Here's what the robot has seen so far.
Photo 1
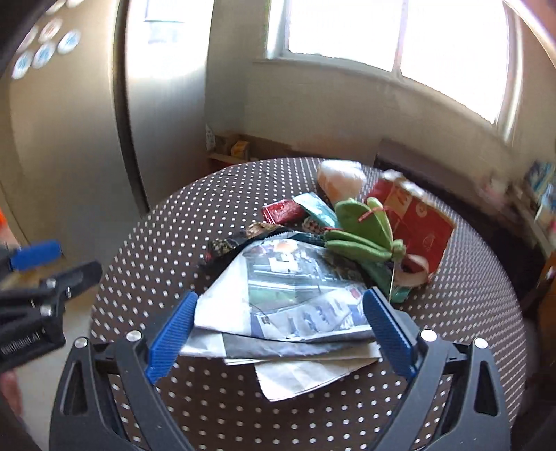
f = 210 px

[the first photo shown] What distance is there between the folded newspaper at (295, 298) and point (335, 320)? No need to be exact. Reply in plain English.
distance from the folded newspaper at (295, 298) to point (335, 320) is roughly 3 cm
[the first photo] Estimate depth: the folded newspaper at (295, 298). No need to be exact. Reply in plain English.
From where the picture was taken, the folded newspaper at (295, 298) is about 13 cm away.
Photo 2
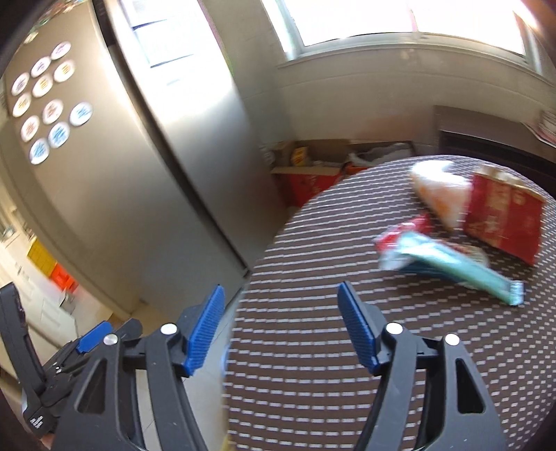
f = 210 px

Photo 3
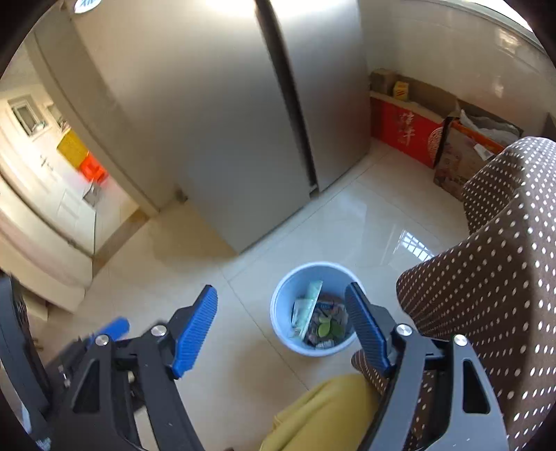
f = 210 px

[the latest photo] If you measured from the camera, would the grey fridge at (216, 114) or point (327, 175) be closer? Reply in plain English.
Comparing the grey fridge at (216, 114) and point (327, 175), the smaller distance from the camera belongs to the grey fridge at (216, 114).
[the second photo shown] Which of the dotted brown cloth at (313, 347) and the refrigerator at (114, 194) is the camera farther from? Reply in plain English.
Depth comparison of the dotted brown cloth at (313, 347) and the refrigerator at (114, 194): the farther is the refrigerator.
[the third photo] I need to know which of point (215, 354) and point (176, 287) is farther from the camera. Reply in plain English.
Checking point (215, 354) against point (176, 287), the farther from the camera turns out to be point (176, 287).
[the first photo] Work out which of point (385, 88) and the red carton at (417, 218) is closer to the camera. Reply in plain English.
Looking at point (385, 88) and the red carton at (417, 218), the camera sits closer to the red carton at (417, 218).
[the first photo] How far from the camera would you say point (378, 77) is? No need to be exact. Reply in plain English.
The distance from the camera to point (378, 77) is 82 cm.
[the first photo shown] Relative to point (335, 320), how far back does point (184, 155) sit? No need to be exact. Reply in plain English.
Along the optical axis, point (184, 155) is offset behind point (335, 320) by 90 cm.
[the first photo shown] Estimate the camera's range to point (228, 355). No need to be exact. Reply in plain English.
The image puts point (228, 355) at a depth of 9 cm.
